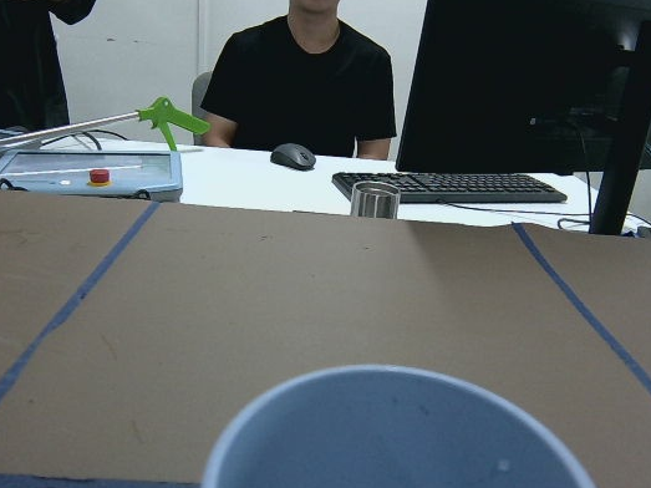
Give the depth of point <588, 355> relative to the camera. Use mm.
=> It's 412 millimeters away.
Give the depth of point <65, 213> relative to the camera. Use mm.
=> It's 581 millimeters away.
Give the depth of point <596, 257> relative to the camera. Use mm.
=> It's 595 millimeters away.
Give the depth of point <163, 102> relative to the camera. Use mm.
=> It's 1173 millimeters away.
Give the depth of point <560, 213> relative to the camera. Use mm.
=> It's 1065 millimeters away.
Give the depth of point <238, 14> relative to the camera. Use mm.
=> It's 2354 millimeters away.
